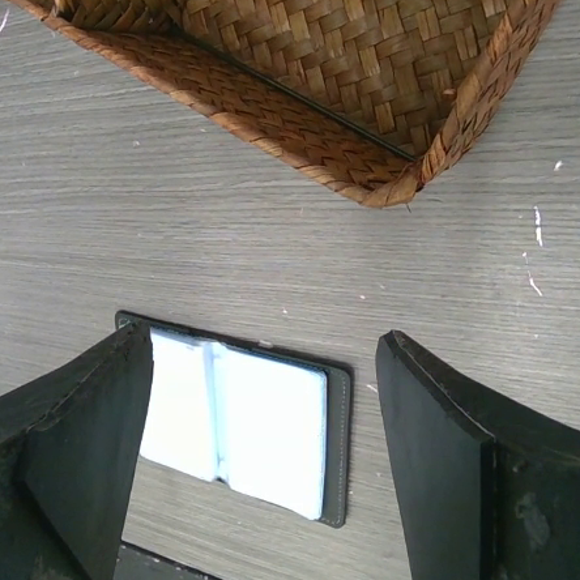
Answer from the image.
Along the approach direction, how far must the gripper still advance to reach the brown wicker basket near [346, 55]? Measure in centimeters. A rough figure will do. Approx. 14 cm
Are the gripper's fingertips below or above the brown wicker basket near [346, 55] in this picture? Below
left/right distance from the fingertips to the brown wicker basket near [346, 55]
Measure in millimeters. Right by 33 mm
